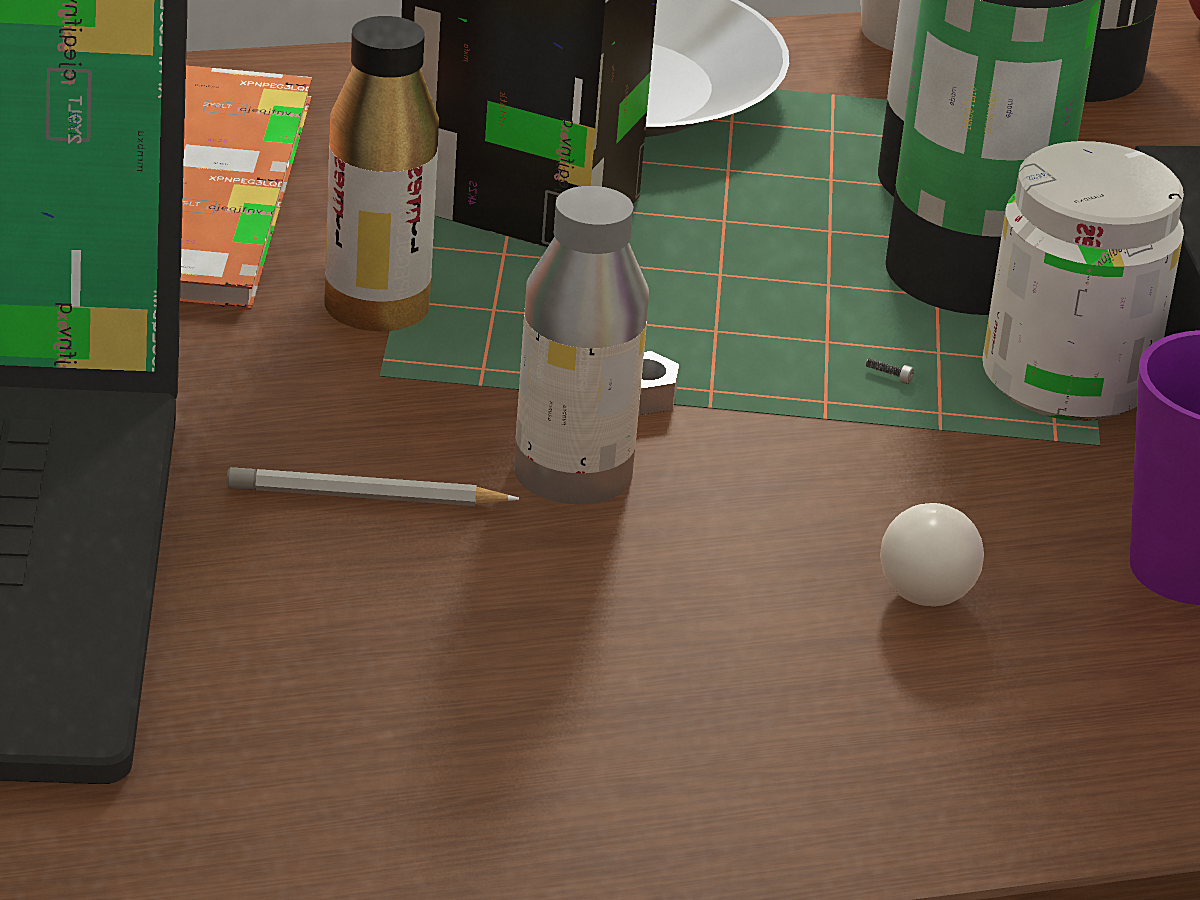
Depth to the ball near (932, 554), please. (Unit: feet) Just the number.
4.3
In this picture, how far from the camera is the bottle near (582, 353) (feet)? Just the number.
4.4
Report the depth value at the bolt near (896, 371). (Unit: feet) Just the number.
4.8
Find the distance between the spot at pixel (480, 327) and the ball near (932, 554). (Unit: feet) Just the number.
0.9
